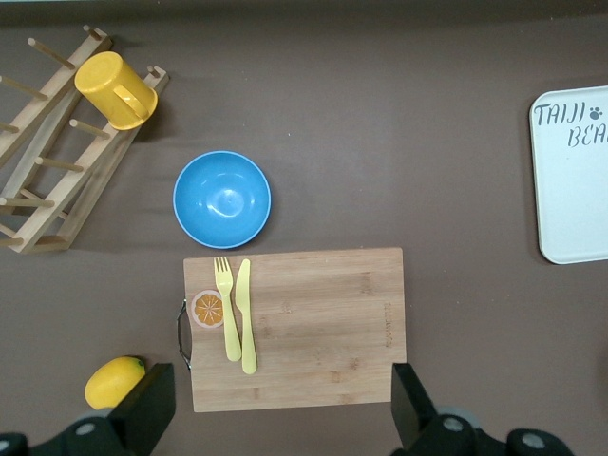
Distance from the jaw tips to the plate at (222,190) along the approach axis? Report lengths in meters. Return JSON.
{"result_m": 0.395}
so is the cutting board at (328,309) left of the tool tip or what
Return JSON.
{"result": false}
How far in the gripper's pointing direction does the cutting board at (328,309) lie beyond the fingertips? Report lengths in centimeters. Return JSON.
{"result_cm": 38.7}
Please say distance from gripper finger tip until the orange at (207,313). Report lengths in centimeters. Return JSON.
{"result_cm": 41.7}
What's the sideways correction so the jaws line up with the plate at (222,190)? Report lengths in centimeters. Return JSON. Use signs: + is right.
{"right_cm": -11.6}
